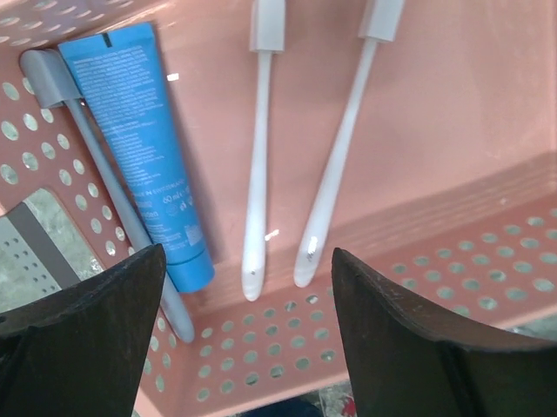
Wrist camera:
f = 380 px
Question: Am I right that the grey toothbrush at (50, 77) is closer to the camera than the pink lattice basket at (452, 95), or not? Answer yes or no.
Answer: yes

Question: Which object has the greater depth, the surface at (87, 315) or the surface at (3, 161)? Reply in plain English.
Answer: It would be the surface at (3, 161).

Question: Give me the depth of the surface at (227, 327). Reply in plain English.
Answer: Somewhere near 0.25 m.

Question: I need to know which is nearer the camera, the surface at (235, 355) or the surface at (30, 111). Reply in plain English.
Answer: The closer one is the surface at (30, 111).

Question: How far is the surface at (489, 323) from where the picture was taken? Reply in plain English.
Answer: Roughly 0.19 m.

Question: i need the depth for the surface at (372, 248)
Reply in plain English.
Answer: The camera is 0.26 m from the surface at (372, 248).

